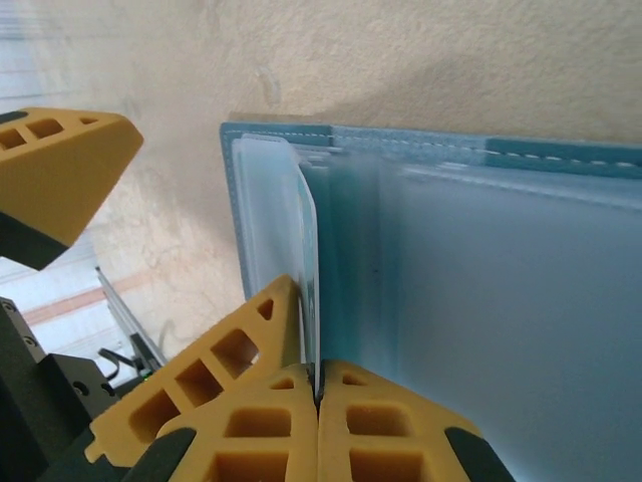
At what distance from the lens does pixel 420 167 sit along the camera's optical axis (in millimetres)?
82

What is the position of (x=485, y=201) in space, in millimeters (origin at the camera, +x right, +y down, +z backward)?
(31, -7, -72)

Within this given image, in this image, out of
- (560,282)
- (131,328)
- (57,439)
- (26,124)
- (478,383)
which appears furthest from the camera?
(131,328)

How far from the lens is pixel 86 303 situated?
69.0cm

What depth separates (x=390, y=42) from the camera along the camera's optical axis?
0.081 metres

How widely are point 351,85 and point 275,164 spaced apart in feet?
0.132

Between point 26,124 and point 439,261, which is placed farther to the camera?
point 26,124

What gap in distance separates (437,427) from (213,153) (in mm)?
135

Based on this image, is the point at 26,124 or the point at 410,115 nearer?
the point at 410,115

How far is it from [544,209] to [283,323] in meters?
0.070

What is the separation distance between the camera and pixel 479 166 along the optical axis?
0.072 metres

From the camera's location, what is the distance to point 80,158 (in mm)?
153

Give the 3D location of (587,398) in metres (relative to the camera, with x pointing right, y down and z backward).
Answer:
(0.047, 0.028, -0.069)

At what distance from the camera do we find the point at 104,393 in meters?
0.144

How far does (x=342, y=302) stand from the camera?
11.4 centimetres

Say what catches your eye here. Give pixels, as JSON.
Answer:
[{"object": "thin credit card", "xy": [312, 271]}]

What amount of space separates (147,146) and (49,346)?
0.612m

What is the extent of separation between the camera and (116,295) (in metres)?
0.578
